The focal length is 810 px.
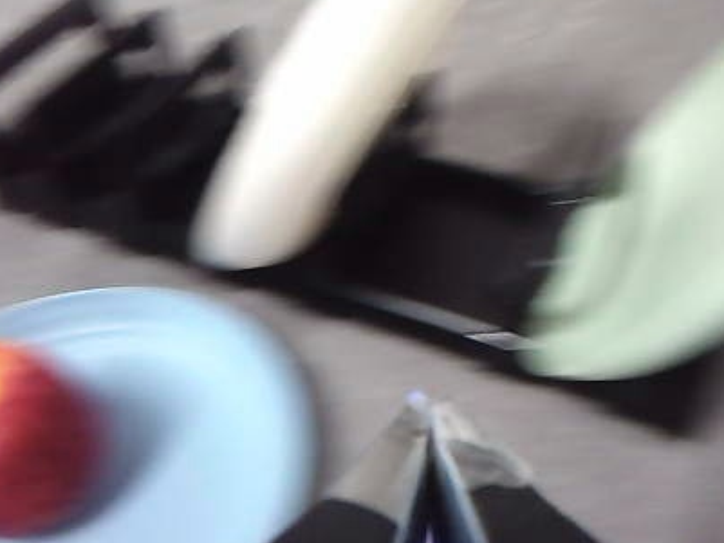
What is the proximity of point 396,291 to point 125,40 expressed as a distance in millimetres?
211

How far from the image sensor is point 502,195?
0.43 meters

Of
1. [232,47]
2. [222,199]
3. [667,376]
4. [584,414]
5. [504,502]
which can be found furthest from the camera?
[232,47]

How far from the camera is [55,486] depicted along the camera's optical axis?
0.31 meters

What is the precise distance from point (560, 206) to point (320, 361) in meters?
0.14

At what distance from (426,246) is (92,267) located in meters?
0.18

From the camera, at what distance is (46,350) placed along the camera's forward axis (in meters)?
0.39

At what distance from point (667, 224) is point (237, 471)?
0.722 feet

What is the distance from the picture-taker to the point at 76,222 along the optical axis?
17.71 inches

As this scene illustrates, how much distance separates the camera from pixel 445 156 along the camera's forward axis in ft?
1.57

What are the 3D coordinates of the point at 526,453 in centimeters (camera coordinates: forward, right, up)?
(34.2, 7.0, -7.8)

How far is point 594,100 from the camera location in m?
0.50

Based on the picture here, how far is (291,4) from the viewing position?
0.61 metres

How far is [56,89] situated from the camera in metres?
0.43

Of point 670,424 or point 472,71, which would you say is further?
point 472,71

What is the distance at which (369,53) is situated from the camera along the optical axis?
0.28 metres

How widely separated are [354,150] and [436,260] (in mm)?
105

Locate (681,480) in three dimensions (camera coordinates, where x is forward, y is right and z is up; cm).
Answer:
(32.6, 13.1, -8.6)

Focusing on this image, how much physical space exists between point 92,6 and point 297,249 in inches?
8.74

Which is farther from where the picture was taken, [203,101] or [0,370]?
[203,101]

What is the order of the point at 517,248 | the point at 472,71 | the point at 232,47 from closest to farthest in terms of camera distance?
the point at 517,248 → the point at 232,47 → the point at 472,71

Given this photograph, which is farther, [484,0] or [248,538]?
[484,0]

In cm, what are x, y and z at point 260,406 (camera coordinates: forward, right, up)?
(36.1, -4.4, -5.9)
